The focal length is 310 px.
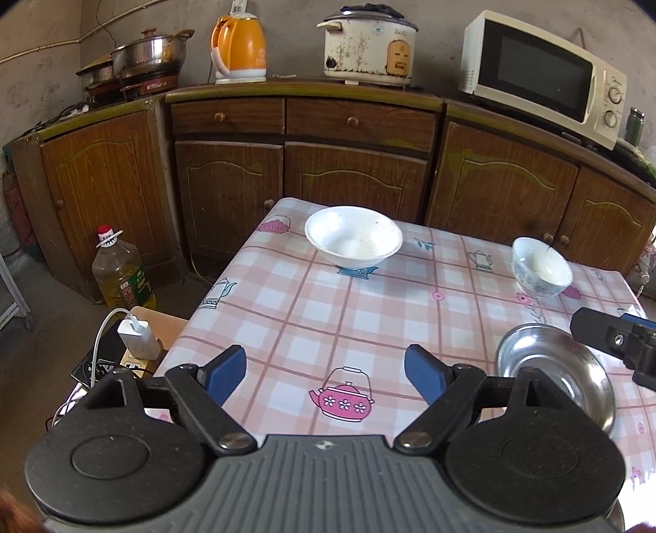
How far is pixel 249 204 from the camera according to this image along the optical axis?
2.811ft

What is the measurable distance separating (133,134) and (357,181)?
0.678 meters

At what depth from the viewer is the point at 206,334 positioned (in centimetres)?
35.0

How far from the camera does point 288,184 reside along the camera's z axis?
2.630ft

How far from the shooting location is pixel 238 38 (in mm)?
656

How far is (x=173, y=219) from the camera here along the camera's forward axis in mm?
940

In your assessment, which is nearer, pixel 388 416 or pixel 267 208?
pixel 388 416

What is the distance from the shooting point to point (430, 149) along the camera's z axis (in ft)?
2.152

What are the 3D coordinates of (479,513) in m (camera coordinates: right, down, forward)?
(0.028, 0.043, 0.038)

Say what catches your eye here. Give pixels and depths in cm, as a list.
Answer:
- wide white bowl (354,237): 52.1 cm
- pink checked cloth (328,312): 40.7 cm
- oil bottle (123,274): 77.3 cm
- shiny steel plate (554,369): 32.7 cm
- smaller blue-patterned bowl (540,267): 47.2 cm

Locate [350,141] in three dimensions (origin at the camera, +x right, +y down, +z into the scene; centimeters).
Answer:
(5.9, -33.6, 69.6)

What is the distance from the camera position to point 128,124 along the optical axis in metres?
0.667

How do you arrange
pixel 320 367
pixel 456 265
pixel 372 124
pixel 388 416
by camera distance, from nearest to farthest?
pixel 388 416 < pixel 320 367 < pixel 456 265 < pixel 372 124

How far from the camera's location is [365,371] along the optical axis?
0.339 m

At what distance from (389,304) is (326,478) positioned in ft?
1.268

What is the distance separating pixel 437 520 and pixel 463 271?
0.512m

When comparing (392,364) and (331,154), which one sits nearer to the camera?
(392,364)

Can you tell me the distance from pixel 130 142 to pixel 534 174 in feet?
3.672
